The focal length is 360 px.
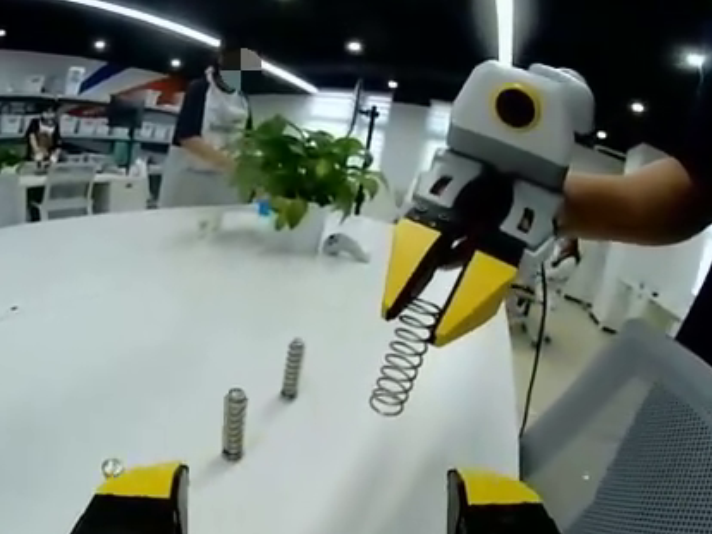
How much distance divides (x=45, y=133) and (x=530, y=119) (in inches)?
172.91

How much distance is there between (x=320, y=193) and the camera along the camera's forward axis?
33.88 inches

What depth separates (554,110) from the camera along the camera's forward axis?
0.167m

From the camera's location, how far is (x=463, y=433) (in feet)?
0.999

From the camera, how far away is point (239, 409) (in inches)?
8.31

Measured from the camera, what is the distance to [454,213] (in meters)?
0.177

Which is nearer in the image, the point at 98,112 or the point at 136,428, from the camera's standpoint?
the point at 136,428

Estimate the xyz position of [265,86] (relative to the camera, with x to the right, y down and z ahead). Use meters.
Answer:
(-1.383, -2.940, 5.239)

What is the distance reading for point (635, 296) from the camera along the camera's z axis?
127.43 inches

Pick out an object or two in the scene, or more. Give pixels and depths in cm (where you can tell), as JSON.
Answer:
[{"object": "potted plant", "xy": [308, 169], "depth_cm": 82.6}, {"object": "spring", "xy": [403, 359]}]

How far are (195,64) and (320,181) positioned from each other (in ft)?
17.866

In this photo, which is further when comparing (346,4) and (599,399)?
(346,4)

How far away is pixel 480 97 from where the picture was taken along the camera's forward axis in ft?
0.603

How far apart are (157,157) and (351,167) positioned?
4854mm

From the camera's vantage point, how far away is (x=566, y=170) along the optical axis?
0.184 m

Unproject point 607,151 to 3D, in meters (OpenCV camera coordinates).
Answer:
(3.819, -1.826, 4.358)

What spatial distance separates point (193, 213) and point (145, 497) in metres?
1.276

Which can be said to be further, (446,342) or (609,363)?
(609,363)
